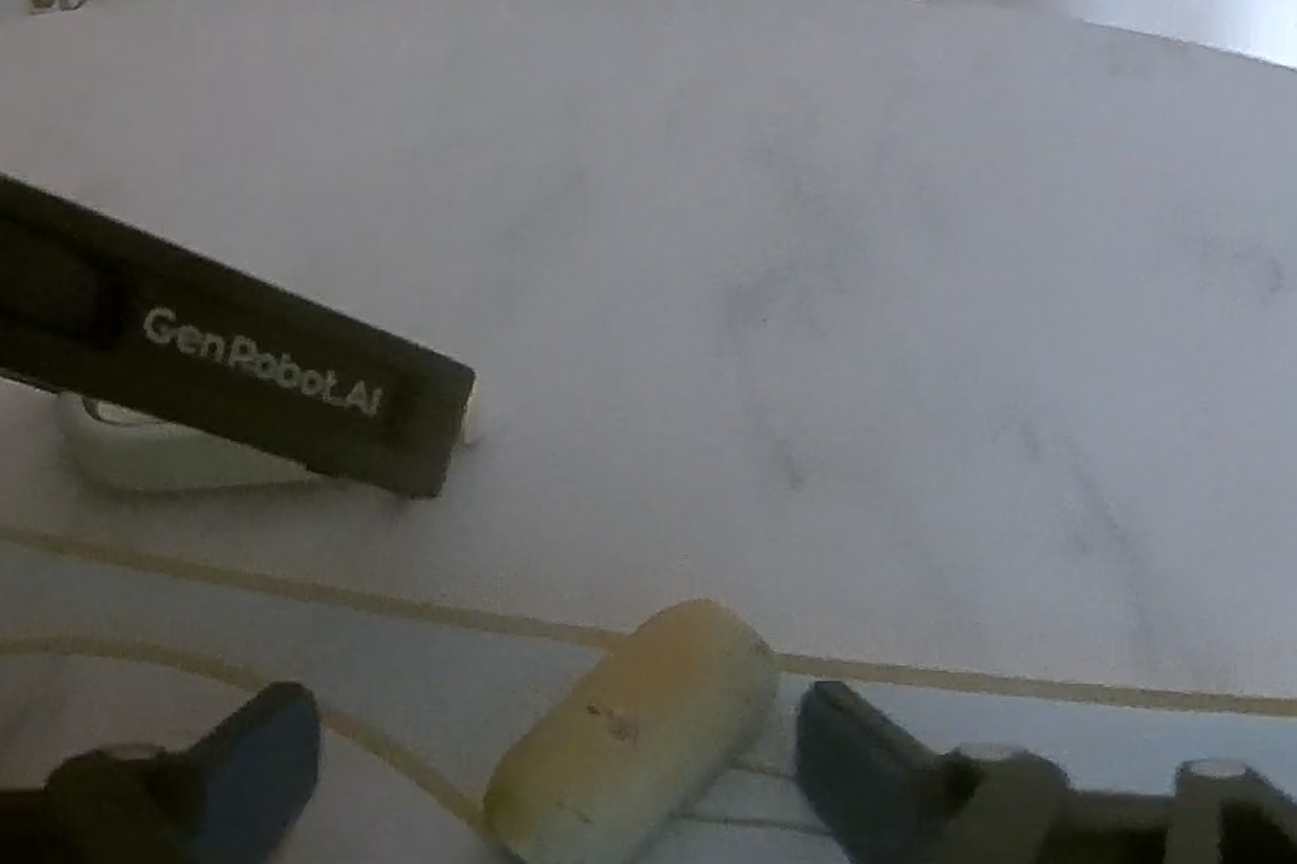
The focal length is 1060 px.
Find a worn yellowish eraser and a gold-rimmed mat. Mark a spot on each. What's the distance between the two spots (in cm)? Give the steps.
Worn yellowish eraser: pixel (635, 744), depth ≈ 13.2 cm
Gold-rimmed mat: pixel (1152, 766), depth ≈ 13.3 cm
Difference in the image plane ≈ 7.8 cm
Depth difference = 13.3 - 13.2 = 0.1 cm
Total distance = sqrt(difference in the image plane^2 + depth difference^2) = sqrt(7.8^2 + 0.1^2) = 7.8 cm
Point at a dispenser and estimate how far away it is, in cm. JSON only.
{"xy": [158, 456], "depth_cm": 18.9}
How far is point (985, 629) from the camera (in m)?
0.15
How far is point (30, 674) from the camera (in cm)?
16.5
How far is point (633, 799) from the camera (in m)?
0.13
